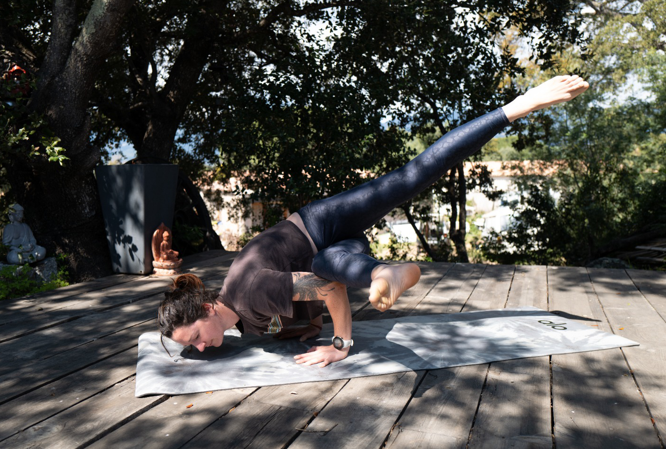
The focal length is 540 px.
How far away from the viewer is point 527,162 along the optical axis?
12516 mm

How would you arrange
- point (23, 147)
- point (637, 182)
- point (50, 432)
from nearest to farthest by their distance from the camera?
point (50, 432) → point (23, 147) → point (637, 182)

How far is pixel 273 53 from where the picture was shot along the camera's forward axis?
19.0 ft

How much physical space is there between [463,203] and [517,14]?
309 cm

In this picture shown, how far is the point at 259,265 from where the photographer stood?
1967 mm

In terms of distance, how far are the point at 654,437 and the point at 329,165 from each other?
3701 millimetres

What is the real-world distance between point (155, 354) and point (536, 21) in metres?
5.13

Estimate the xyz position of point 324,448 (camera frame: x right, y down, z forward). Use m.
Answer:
(-0.02, 0.60, 1.44)

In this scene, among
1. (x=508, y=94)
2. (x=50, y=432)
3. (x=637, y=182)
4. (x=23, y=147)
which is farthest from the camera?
(x=637, y=182)

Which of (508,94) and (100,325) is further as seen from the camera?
(508,94)

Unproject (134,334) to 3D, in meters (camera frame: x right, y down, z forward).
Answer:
(-0.92, 0.51, 2.48)

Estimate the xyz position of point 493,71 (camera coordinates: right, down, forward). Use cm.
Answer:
(174, -166, 582)

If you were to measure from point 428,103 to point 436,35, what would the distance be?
45.0 inches

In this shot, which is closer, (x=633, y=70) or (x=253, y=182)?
(x=253, y=182)

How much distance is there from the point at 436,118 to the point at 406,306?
160 inches

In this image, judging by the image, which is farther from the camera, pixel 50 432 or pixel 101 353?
pixel 101 353

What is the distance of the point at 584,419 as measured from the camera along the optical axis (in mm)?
1598

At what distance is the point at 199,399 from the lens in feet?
5.79

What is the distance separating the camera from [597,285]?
344 cm

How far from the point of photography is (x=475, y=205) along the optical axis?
18.4 m

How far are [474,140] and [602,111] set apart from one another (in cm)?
999

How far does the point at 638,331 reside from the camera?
2.47 m

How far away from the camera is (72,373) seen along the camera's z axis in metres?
2.01
